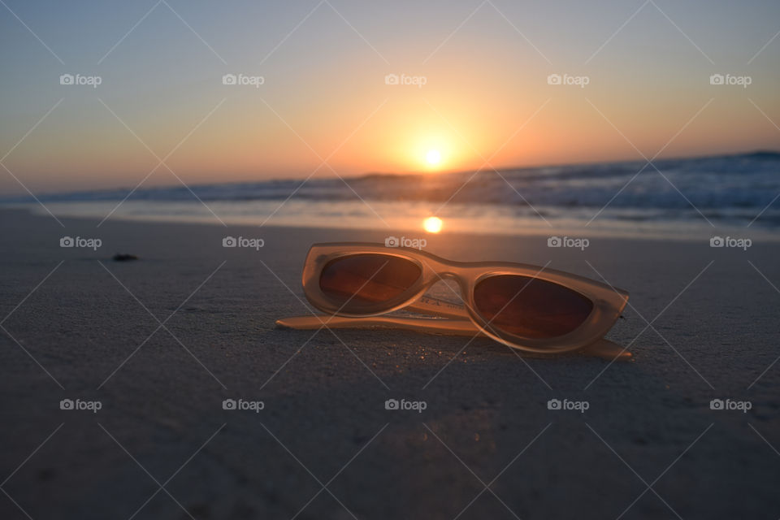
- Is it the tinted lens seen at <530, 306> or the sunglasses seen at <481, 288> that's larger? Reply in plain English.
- The bigger one is the sunglasses.
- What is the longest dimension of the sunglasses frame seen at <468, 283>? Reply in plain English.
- 13.8 centimetres, roughly.
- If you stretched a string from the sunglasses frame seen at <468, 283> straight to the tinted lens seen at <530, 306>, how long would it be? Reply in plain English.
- Roughly 2.8 centimetres in a straight line.
